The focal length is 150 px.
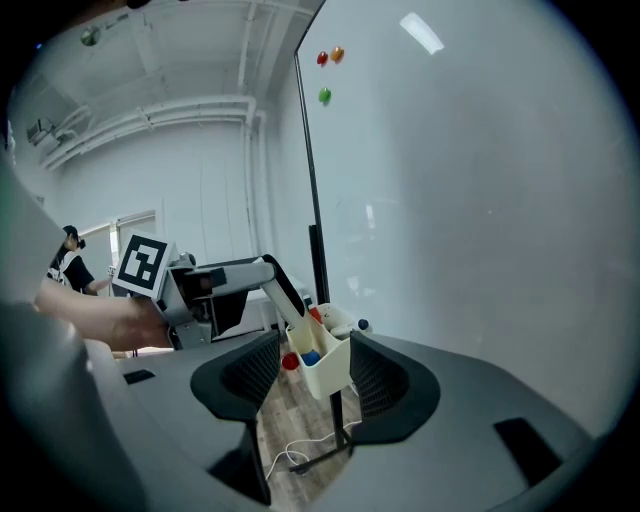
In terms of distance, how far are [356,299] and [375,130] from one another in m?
0.231

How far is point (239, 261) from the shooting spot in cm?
158.7

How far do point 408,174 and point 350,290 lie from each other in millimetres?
183

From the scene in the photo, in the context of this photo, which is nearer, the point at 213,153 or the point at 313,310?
the point at 313,310

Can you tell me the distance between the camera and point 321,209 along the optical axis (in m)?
0.282

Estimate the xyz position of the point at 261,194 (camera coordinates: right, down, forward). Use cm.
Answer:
(-70.5, -78.1, 172.9)

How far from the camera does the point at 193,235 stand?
4.703ft

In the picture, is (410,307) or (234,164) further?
(234,164)

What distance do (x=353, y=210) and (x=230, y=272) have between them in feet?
0.574

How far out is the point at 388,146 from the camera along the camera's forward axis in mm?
129

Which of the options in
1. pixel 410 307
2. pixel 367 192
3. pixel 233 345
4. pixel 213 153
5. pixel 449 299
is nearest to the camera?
pixel 233 345

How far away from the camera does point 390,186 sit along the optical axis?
0.462 ft

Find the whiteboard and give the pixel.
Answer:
[480,199]

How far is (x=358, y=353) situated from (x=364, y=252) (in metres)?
0.137

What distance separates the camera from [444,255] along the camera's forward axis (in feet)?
0.344

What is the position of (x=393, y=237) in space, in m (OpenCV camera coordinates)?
(0.081, -0.021, 0.151)

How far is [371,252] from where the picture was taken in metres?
0.185

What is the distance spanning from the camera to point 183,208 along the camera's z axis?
1.362 m
